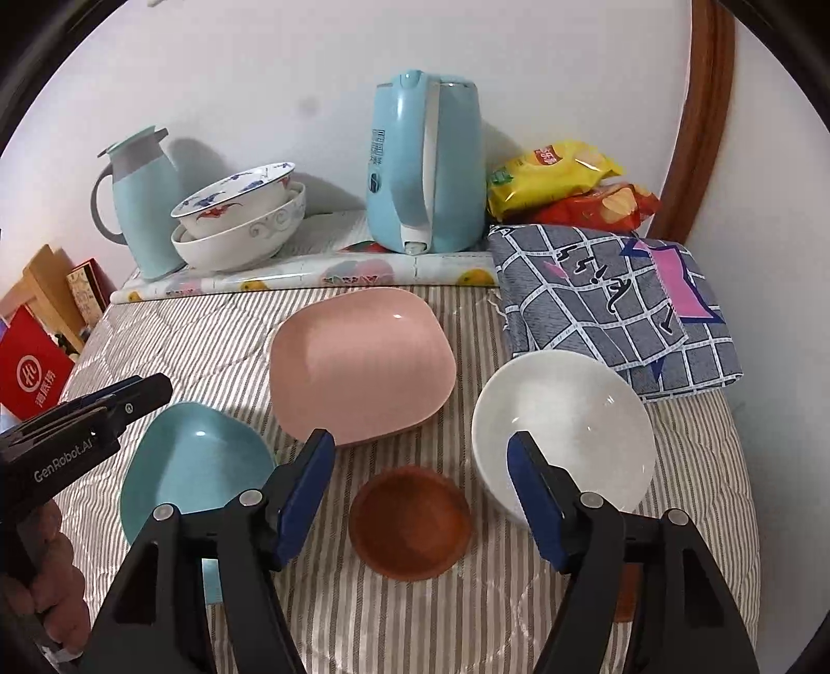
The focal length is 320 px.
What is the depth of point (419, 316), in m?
0.28
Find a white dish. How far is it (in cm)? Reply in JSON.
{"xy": [586, 420], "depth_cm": 20.4}
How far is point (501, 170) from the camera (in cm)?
35.7
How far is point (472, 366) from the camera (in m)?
0.27
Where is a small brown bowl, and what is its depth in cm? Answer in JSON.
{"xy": [410, 527], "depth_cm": 18.4}
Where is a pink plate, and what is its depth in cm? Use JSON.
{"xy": [364, 363], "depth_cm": 27.6}
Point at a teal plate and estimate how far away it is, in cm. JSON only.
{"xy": [197, 457], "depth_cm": 20.7}
